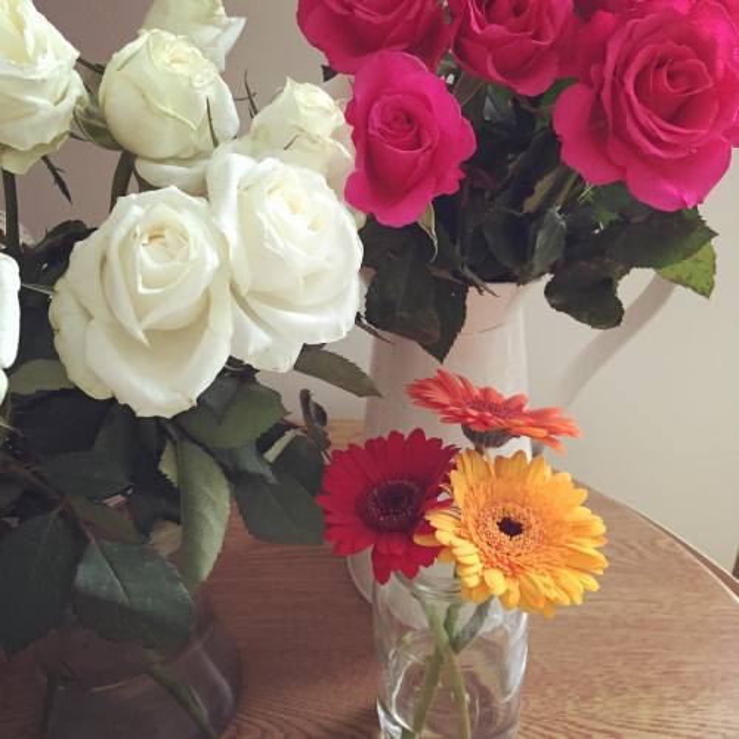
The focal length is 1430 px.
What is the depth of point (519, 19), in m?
0.668
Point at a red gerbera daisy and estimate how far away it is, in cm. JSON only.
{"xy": [489, 411], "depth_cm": 66.0}
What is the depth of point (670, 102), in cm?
66.3
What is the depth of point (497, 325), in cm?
83.7
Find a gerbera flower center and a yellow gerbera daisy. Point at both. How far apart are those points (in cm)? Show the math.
Gerbera flower center: pixel (506, 529), depth ≈ 62.4 cm
Yellow gerbera daisy: pixel (519, 534), depth ≈ 62.2 cm
Offset across the image ≈ 0.6 cm
Depth offset = 62.4 - 62.2 = 0.2 cm
Distance = √(offset across the image² + depth offset²) = √(0.6² + 0.2²) = 0.6 cm
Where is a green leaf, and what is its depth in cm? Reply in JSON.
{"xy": [201, 512], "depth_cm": 64.9}
